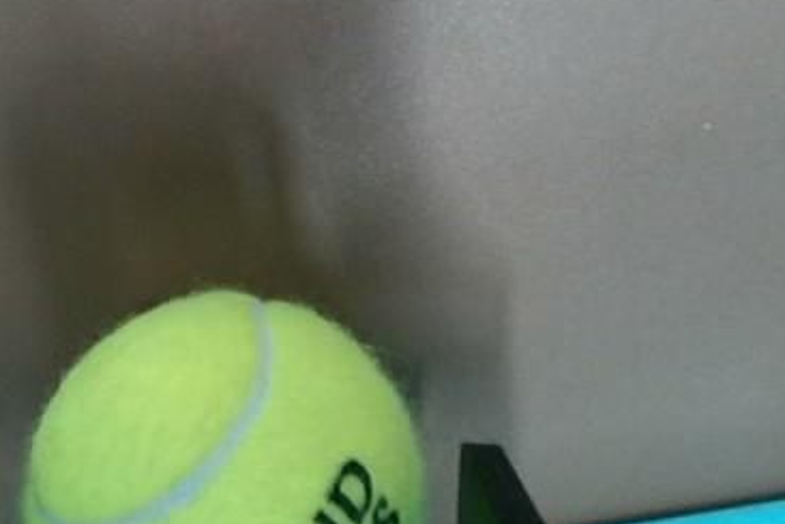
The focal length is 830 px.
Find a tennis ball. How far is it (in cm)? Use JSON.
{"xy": [226, 484], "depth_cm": 11.8}
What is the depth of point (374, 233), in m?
0.17
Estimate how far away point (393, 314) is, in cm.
17.2
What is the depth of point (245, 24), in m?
0.15
